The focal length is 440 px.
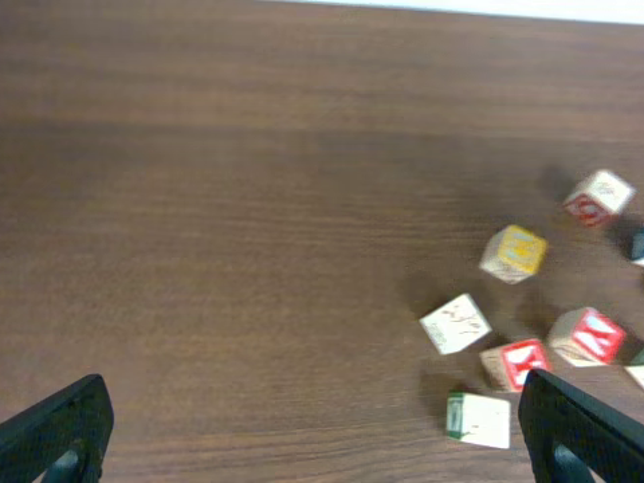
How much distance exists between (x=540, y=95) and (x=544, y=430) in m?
0.416

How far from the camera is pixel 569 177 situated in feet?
1.288

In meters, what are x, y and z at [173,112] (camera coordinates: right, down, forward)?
(-0.129, -0.113, 0.378)

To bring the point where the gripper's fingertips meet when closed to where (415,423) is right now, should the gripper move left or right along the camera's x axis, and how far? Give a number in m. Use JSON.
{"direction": "right", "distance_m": 0.068}

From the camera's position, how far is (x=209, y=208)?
1.151 ft

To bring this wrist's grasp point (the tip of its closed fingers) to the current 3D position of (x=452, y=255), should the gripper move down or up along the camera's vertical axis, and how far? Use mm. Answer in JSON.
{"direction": "up", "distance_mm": 23}

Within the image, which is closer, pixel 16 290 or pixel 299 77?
pixel 16 290

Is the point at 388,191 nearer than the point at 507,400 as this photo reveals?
No

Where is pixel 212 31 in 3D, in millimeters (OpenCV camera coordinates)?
(-104, -200, 411)

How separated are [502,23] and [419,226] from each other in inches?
10.00

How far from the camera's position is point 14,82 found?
0.373m

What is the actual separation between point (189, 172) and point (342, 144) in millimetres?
133

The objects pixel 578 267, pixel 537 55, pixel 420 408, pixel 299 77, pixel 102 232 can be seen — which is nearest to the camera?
pixel 420 408

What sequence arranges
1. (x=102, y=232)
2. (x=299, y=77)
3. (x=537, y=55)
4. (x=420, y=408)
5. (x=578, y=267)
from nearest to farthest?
(x=420, y=408), (x=102, y=232), (x=578, y=267), (x=299, y=77), (x=537, y=55)

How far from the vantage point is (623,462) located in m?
0.065

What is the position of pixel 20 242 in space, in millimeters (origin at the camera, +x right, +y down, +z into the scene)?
(-229, 0, 327)

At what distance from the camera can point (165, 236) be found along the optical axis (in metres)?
0.339

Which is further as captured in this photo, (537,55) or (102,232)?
(537,55)

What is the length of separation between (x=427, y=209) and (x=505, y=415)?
16.6 cm

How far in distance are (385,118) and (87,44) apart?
0.920ft

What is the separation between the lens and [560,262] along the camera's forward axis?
1.189 feet

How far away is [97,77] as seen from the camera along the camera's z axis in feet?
1.257

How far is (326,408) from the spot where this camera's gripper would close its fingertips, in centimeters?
22.8

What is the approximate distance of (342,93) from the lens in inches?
15.79

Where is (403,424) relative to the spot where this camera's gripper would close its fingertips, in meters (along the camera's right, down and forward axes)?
(0.059, 0.096, 0.212)

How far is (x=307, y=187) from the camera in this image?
0.365 meters
